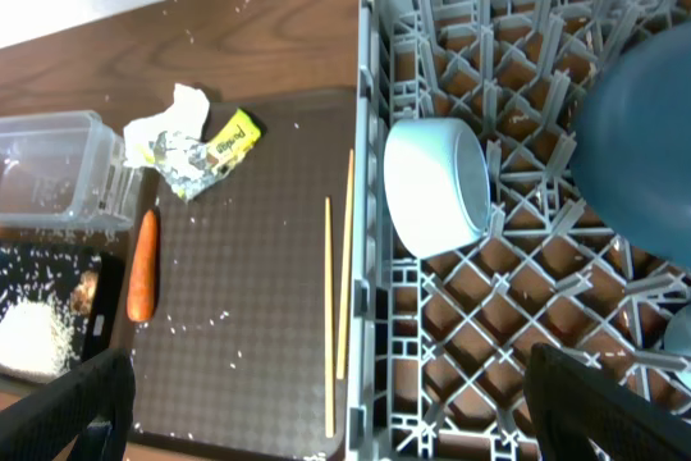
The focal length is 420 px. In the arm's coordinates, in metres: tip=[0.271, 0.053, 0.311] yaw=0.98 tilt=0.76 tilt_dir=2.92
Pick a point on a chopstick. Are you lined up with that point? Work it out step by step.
Chopstick: pixel (328, 202)
Spot straight below the gripper: (446, 354)
Offset right in the image ≈ -0.116 m
Offset up in the image ≈ 0.156 m
Image right, in the arm's axes = (cos(yaw), sin(yaw)) = (cos(0.98), sin(0.98)) = (0.557, 0.830)
Image up, in the arm's axes = (-sin(yaw), cos(yaw)) = (-0.830, 0.557)
Move = offset right × image right + offset up × image up = -0.116 × (0.557, 0.830) + 0.156 × (-0.830, 0.557) = (-0.194, -0.009) m
Goal = tip + move = (0.271, 0.053) + (-0.194, -0.009) = (0.077, 0.044) m
Distance to move = √((-0.194)² + (-0.009)²) = 0.194 m
Lined up (within 0.02 m)? 0.194 ≥ 0.02, so no
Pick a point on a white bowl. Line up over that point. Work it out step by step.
White bowl: pixel (435, 174)
Spot straight below the gripper: (446, 354)
Offset right in the image ≈ 0.010 m, after correcting for the viewing angle (in raw pixels, the point is left of the landing spot)
Offset up in the image ≈ 0.123 m
Image right, in the arm's axes = (cos(yaw), sin(yaw)) = (cos(0.98), sin(0.98)) = (0.557, 0.830)
Image up, in the arm's axes = (-sin(yaw), cos(yaw)) = (-0.830, 0.557)
Move = offset right × image right + offset up × image up = 0.010 × (0.557, 0.830) + 0.123 × (-0.830, 0.557) = (-0.097, 0.077) m
Goal = tip + move = (0.271, 0.053) + (-0.097, 0.077) = (0.174, 0.130) m
Distance to move = √((-0.097)² + 0.077²) = 0.124 m
Lined up before the move (within 0.02 m)? 0.124 ≥ 0.02, so no
